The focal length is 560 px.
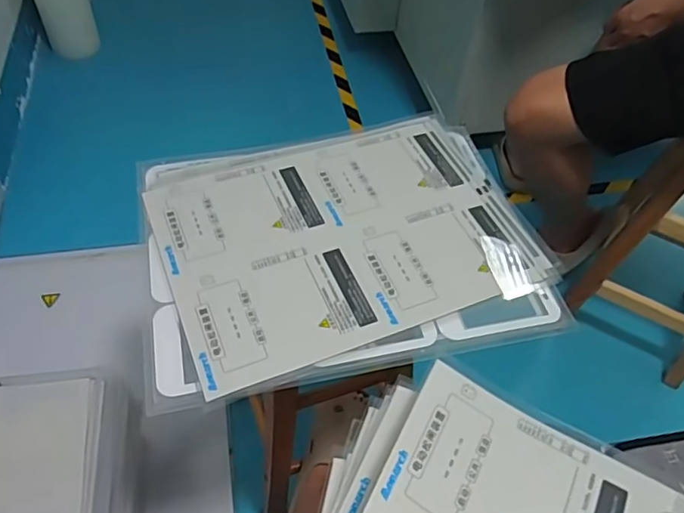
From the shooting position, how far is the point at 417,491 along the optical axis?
43.0 cm

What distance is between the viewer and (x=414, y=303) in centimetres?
58.3

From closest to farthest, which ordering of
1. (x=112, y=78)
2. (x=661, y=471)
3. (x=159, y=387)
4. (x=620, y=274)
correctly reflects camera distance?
(x=159, y=387) → (x=661, y=471) → (x=620, y=274) → (x=112, y=78)

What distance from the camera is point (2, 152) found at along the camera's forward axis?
1.573 meters

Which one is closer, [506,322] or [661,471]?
[506,322]

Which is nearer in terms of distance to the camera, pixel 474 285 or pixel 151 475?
pixel 474 285

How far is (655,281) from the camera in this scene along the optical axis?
1517mm

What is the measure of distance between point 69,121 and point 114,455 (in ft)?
4.765

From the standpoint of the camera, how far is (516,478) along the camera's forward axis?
1.491 ft

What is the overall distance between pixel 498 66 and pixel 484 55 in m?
0.052

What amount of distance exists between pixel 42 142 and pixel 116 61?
466 mm

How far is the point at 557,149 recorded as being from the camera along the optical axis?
0.913 m

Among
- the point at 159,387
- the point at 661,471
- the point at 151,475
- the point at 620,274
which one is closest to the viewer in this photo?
the point at 159,387

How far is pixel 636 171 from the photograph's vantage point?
1.591m

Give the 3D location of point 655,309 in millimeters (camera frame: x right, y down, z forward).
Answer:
(674, 114, 1213)

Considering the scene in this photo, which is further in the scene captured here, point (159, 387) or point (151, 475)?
point (151, 475)

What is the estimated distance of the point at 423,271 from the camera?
610 mm

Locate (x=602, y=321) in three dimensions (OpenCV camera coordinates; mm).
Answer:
(619, 154, 1340)

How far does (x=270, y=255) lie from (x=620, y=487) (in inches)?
15.25

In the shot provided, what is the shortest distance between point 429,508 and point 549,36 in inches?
50.16

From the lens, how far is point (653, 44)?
77.9 cm

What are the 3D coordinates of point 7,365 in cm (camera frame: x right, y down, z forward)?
(-75.9, 24.7, 128.3)

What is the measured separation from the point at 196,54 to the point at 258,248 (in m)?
1.830
